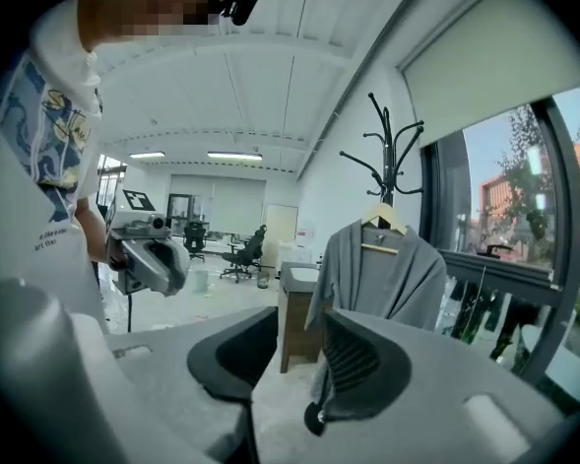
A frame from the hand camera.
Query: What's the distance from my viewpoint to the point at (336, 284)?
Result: 1.9 feet
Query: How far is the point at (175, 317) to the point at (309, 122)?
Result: 11.1 feet
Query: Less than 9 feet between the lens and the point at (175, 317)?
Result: yes
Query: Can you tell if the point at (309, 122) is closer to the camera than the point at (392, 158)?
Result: no
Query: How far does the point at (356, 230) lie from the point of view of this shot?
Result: 1.7 feet
